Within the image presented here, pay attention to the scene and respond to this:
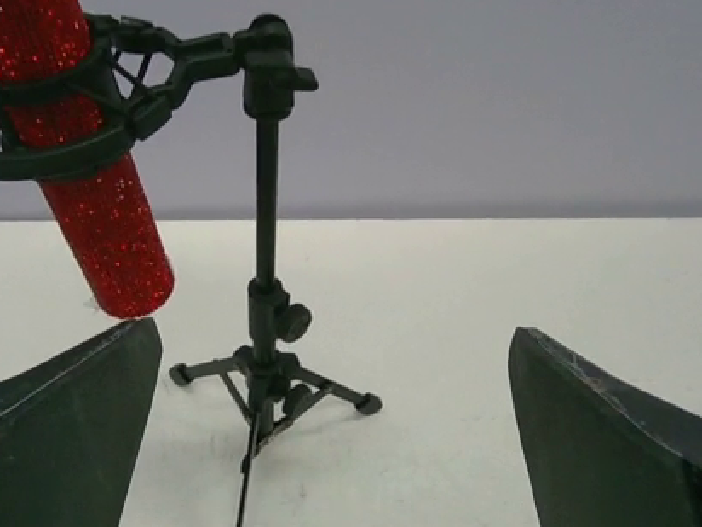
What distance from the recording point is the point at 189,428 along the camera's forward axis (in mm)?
478

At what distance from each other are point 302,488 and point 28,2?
0.35 m

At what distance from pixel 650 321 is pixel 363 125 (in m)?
0.31

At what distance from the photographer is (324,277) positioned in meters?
0.60

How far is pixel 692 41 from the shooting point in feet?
1.92

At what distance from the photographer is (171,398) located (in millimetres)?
496

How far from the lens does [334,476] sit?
46.4 centimetres

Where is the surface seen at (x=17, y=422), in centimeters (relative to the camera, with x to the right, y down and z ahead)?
(-4.5, 2.2, 9.1)

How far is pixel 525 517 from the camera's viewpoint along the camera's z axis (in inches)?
17.94

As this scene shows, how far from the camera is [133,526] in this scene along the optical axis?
0.42 m

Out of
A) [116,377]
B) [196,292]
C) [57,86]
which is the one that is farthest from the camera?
[196,292]

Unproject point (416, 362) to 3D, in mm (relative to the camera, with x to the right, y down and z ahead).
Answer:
(53, 80, 543)

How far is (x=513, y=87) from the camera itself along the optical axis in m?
0.59

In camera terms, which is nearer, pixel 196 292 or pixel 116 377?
pixel 116 377

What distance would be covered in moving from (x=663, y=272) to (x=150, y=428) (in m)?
0.49

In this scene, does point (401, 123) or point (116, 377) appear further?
point (401, 123)

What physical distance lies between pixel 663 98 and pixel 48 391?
25.51 inches

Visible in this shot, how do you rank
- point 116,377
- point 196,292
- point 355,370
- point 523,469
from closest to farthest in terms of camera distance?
point 116,377, point 523,469, point 355,370, point 196,292

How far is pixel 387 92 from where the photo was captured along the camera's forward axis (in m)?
0.58

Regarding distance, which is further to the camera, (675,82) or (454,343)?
(675,82)

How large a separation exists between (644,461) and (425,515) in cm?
39.7

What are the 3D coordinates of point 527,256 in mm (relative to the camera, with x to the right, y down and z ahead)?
(171, -7, 650)

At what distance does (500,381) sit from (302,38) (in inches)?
12.45
